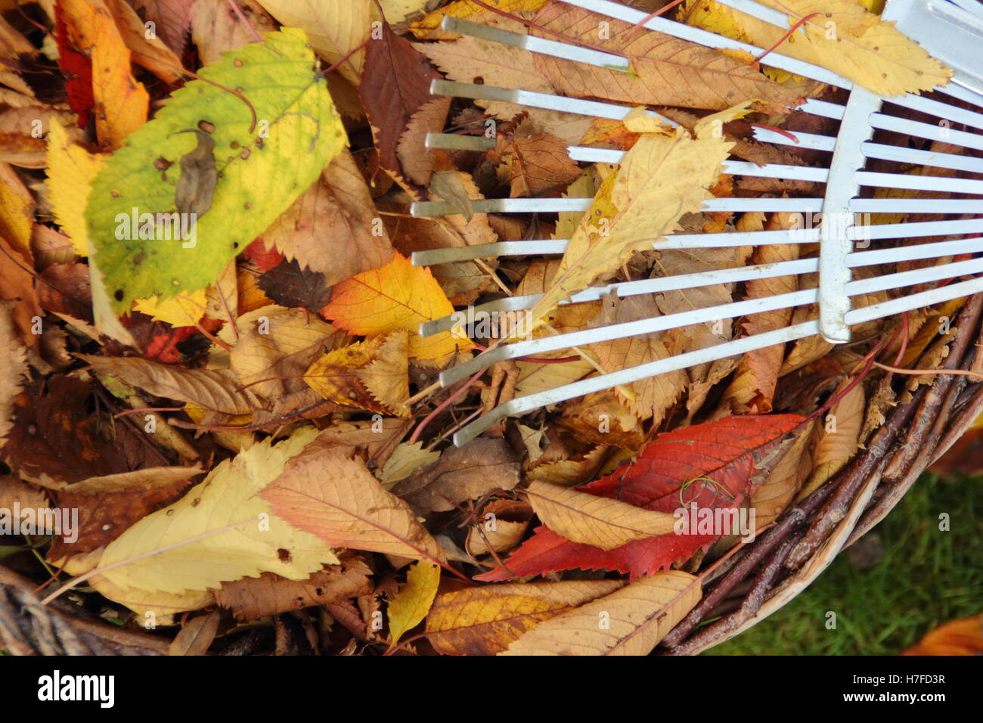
What distance separates the dry brown leaf seen at column 770, row 357 from the camera (inches)? Just the number.
=> 13
Looking at this photo, what's the depth of the orange leaf seen at column 395, row 308 (inches)? Just the number.
=> 12
how far away is the yellow leaf seen at column 225, row 545 from point column 751, row 41
Measure in inches. Just the number.
=> 10
Checking: how far is the orange leaf seen at column 395, row 308 from the dry brown leaf seen at column 770, row 357 (inches)? Just the number.
=> 6
How far away from the viewer does point column 605, row 245 sit (inches)? Just the number.
=> 12
